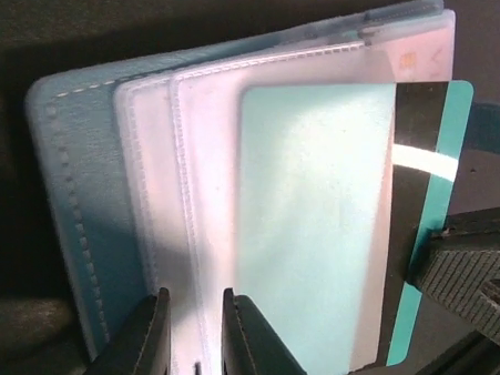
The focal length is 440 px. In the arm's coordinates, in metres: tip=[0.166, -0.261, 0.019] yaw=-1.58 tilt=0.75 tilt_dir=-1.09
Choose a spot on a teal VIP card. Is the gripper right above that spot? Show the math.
Teal VIP card: pixel (349, 165)
Where the gripper would land: (192, 314)
Offset right in the picture ≈ 0.034 m
Offset up in the picture ≈ 0.033 m
Picture right, in the arm's axes = (cos(yaw), sin(yaw)) = (cos(-1.58), sin(-1.58)) = (-0.009, -1.000)
Picture up, in the arm's axes = (-sin(yaw), cos(yaw)) = (1.000, -0.009)
Move = offset right * picture right + offset up * picture up = 0.034 * (-0.009, -1.000) + 0.033 * (1.000, -0.009) = (0.033, -0.034) m
New position = tip + move = (0.166, -0.261) + (0.033, -0.034) = (0.199, -0.295) m
Distance to move = sqrt(0.033^2 + (-0.034)^2) = 0.047 m
Lined up (within 0.02 m)? 0.047 >= 0.02, so no
